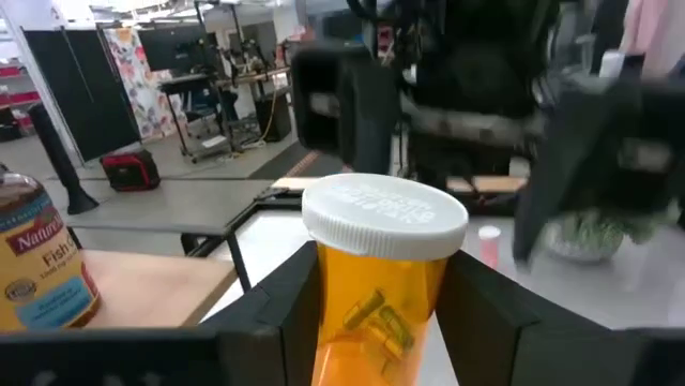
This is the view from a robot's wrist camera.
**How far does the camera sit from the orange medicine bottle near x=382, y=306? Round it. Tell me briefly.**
Looks like 0.09 metres.

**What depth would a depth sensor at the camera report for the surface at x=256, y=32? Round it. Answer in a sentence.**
The camera is 4.69 metres from the surface at x=256, y=32.

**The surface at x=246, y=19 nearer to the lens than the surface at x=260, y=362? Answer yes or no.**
no

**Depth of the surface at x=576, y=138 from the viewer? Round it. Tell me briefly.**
0.12 metres.

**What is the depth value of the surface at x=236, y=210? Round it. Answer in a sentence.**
The camera is 2.79 metres from the surface at x=236, y=210.

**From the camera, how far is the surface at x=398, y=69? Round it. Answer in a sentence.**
I'd say 0.17 metres.

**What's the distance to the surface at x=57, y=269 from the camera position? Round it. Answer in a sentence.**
I'd say 0.23 metres.

